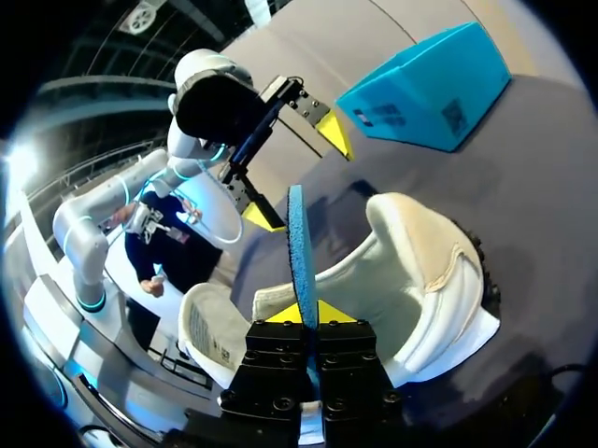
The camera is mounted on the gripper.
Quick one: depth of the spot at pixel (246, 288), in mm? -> The spot at pixel (246, 288) sits about 504 millimeters away.
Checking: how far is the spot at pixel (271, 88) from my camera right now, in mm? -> Close to 148 millimeters.
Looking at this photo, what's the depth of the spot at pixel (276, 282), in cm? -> Its depth is about 39.3 centimeters.
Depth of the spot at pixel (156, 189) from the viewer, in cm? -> 51.5 centimeters from the camera.
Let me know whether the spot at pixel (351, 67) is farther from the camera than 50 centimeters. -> yes
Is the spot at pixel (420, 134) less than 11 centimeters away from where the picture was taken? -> no
